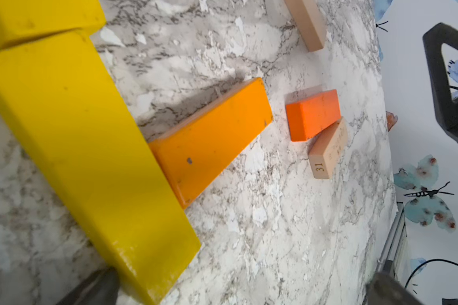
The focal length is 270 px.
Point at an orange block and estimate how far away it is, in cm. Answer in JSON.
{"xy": [198, 148], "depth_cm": 12.4}
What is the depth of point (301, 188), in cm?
23.6
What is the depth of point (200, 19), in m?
0.153
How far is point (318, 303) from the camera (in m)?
0.245
